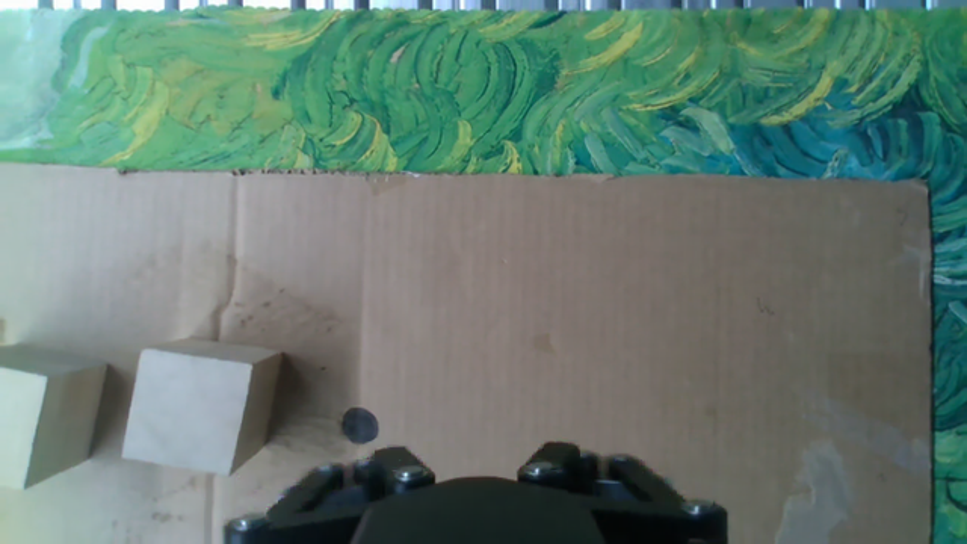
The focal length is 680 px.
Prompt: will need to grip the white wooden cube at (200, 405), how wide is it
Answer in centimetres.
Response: Just about 7.1 cm.

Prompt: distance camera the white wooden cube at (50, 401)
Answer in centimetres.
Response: Somewhere near 36.5 cm.

